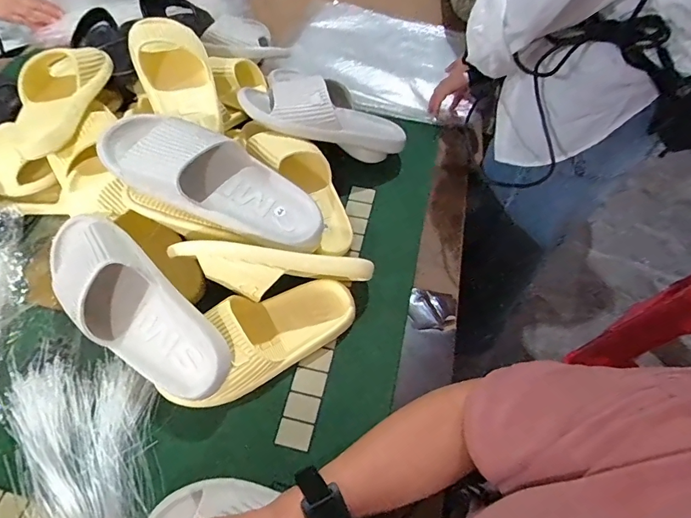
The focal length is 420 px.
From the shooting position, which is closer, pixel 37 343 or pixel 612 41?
pixel 612 41

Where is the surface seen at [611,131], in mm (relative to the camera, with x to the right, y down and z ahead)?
(356, -171, 557)

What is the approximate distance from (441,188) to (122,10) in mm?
812

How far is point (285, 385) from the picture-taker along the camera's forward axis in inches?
20.05

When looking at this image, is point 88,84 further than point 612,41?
Yes

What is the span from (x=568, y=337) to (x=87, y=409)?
1332 millimetres

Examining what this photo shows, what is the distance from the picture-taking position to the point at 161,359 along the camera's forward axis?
469 mm

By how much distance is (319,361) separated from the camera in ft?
1.74

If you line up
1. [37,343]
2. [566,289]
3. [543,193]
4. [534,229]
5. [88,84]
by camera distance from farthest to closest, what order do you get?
[566,289]
[534,229]
[543,193]
[88,84]
[37,343]

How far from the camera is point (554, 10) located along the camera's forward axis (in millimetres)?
434

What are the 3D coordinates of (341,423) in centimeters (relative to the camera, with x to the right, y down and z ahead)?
(-0.5, 19.2, 48.8)

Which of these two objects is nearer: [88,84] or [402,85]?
[88,84]

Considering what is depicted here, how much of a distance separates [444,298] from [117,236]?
0.43 m

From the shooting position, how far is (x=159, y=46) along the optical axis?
59.6cm

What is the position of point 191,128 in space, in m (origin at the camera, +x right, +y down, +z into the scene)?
(-0.193, -0.164, 0.522)

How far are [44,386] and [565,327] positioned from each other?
135.2 centimetres

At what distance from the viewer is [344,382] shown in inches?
20.26

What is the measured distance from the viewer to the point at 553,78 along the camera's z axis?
0.53m

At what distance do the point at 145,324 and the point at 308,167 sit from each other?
1.040 ft

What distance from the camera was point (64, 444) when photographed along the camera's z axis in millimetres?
455

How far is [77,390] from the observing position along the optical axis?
49.5 centimetres

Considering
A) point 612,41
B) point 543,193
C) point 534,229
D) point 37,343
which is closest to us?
point 612,41

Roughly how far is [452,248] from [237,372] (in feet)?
1.15
